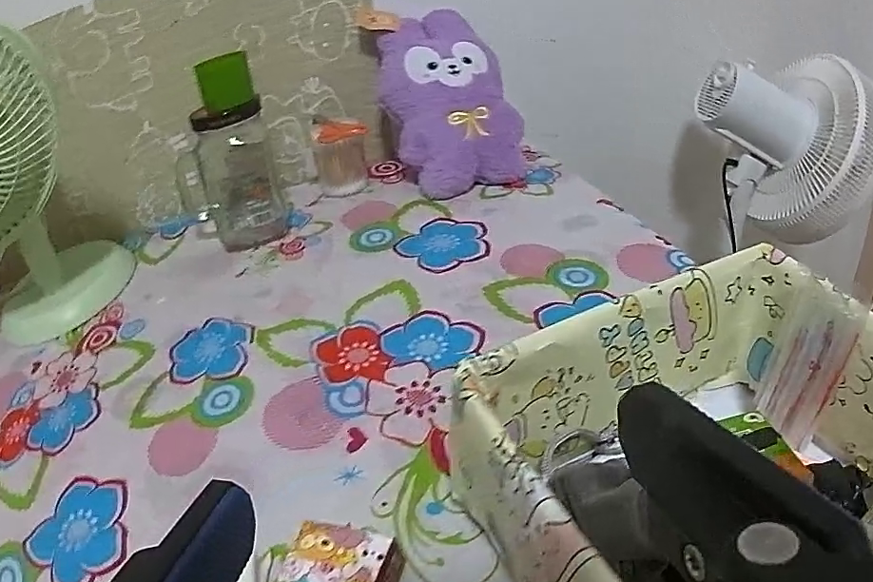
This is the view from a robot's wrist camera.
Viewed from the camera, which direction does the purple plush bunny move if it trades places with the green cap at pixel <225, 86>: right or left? left
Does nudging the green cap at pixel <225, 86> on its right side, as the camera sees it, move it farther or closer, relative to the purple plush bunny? farther
